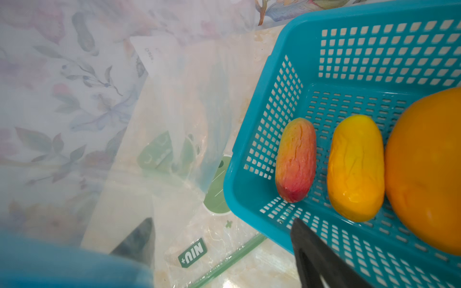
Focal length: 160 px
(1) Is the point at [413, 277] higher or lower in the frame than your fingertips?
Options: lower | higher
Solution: lower
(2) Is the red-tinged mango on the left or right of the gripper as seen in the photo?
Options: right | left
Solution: right
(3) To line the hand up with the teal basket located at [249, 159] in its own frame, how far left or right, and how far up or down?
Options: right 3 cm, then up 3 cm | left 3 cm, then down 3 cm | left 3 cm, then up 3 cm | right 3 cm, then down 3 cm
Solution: right 3 cm, then down 3 cm
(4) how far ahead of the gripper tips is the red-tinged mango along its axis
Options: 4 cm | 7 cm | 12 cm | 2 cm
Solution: 12 cm
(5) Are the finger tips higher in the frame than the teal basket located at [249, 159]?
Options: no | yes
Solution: no
